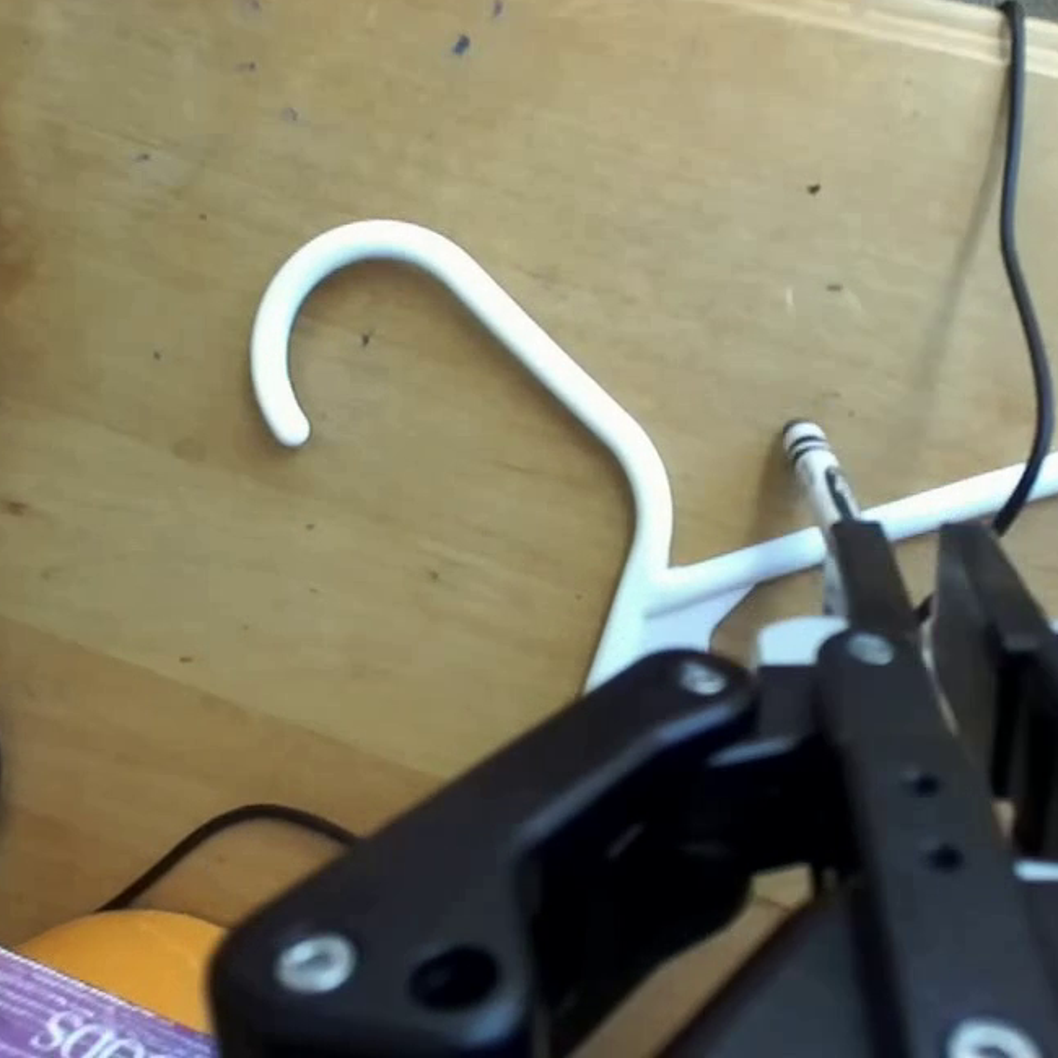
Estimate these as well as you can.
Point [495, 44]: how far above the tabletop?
0 mm
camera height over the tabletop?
252 mm
